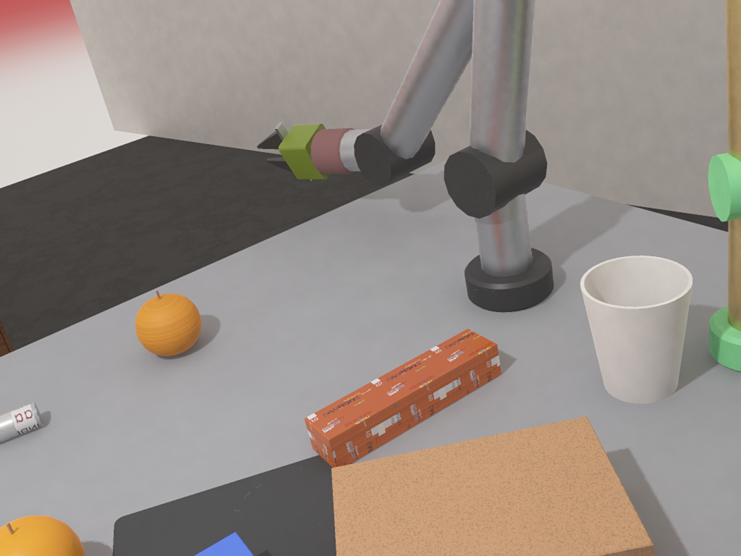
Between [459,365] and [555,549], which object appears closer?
[555,549]

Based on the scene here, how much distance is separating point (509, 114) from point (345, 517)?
0.42m

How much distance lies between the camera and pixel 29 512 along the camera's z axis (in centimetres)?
75.3

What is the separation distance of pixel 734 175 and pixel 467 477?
0.32 m

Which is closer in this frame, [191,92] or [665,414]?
[665,414]

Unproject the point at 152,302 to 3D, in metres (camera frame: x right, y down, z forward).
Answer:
(-0.243, 0.027, 0.933)

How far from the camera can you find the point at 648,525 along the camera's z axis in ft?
1.99

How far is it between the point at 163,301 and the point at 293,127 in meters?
0.37

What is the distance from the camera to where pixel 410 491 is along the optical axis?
0.59 metres

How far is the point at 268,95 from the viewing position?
4058 mm

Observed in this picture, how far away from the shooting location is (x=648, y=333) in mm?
680

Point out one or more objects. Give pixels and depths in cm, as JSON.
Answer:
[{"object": "box", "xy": [402, 398], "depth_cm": 73.9}]

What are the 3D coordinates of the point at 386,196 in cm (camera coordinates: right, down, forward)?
(2.4, -12.2, 125.7)

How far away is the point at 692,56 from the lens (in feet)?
8.40

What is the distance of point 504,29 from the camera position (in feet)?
2.47

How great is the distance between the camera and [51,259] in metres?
3.54

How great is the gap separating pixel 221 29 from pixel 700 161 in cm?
240.2
